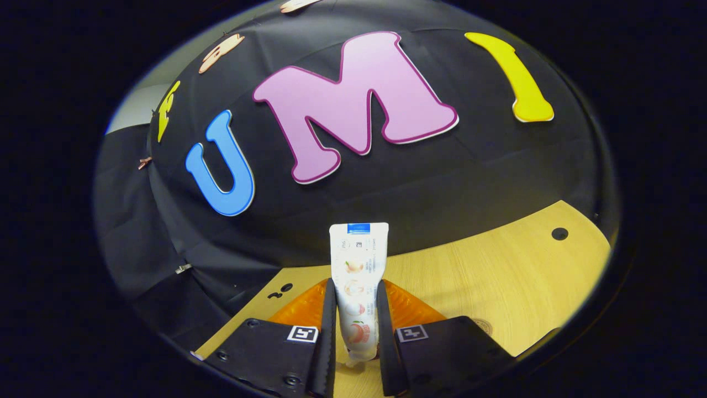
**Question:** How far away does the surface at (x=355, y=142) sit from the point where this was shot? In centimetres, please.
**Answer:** 32.4 centimeters

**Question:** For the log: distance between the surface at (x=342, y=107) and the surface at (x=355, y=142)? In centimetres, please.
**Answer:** 8.4 centimeters

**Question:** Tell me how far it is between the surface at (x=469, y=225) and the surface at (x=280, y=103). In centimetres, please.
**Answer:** 55.8 centimeters

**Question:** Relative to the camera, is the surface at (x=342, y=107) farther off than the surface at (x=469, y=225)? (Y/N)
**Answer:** N

